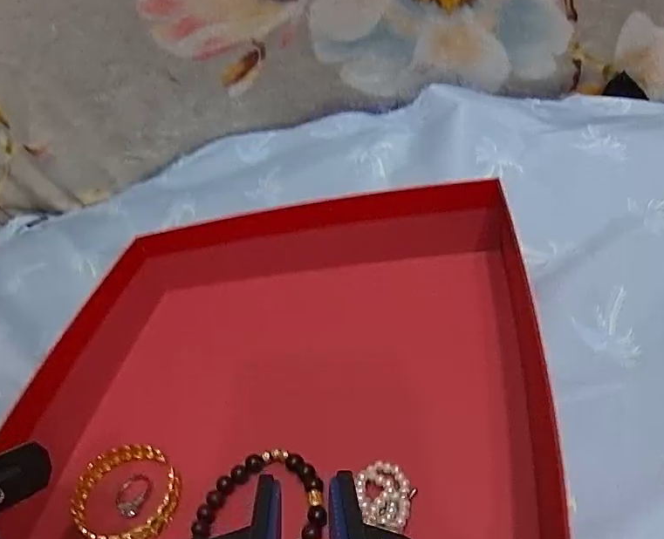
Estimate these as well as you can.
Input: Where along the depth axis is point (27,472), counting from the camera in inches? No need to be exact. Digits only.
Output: 6
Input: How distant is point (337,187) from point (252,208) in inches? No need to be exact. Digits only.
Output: 3
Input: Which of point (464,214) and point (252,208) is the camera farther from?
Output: point (252,208)
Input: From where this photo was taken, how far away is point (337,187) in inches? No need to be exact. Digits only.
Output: 16
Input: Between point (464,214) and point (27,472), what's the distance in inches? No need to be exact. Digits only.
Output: 10
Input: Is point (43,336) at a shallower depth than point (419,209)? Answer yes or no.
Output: No
